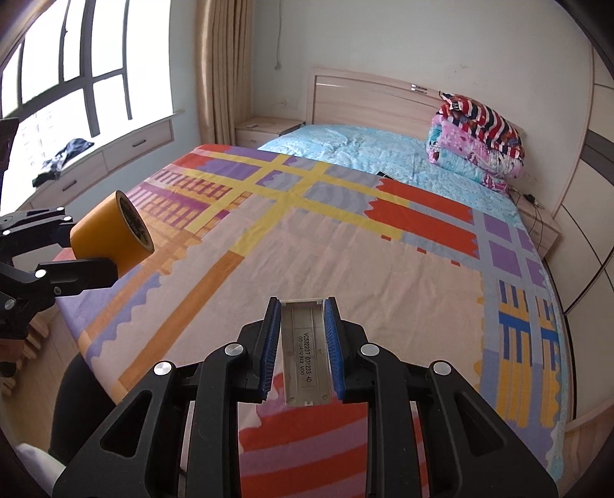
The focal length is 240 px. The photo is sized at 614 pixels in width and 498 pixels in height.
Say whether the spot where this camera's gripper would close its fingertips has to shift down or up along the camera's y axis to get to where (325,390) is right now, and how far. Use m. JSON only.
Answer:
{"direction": "down", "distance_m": 0.033}

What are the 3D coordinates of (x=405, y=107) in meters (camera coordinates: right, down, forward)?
(0.750, -1.093, 1.441)

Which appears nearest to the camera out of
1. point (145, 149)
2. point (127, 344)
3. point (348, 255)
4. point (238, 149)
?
point (127, 344)

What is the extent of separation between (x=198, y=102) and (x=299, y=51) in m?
0.951

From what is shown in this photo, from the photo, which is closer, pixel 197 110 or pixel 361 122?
pixel 197 110

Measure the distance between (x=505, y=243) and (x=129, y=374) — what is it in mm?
541

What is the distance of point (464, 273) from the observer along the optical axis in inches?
9.91

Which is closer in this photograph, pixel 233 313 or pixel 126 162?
pixel 233 313

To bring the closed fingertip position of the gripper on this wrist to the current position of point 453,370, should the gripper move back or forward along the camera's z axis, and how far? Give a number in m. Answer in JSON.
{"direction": "back", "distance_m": 0.068}

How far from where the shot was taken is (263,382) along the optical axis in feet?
0.225

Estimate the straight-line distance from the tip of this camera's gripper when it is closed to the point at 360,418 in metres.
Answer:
0.105

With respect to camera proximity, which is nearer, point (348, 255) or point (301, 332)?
point (301, 332)

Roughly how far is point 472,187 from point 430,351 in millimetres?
1311

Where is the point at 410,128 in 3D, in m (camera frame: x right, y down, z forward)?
(0.810, -0.948, 1.535)

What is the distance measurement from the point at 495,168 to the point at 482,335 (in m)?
1.410

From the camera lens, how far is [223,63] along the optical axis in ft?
4.174

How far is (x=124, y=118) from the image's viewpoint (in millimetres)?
1391

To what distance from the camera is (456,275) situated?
249mm

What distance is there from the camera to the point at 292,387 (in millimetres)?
101

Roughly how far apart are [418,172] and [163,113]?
1.764 meters

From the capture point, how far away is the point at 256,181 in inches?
15.20

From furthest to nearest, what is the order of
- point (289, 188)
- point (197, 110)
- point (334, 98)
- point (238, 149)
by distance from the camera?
point (334, 98)
point (197, 110)
point (238, 149)
point (289, 188)

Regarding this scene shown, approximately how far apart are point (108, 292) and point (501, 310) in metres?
0.487

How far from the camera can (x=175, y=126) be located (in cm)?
133.8

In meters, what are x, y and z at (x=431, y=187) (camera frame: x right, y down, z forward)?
(0.610, -0.308, 1.003)

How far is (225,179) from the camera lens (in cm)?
39.1

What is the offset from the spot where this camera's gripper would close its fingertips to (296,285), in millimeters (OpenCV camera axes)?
(-11, 0, 110)
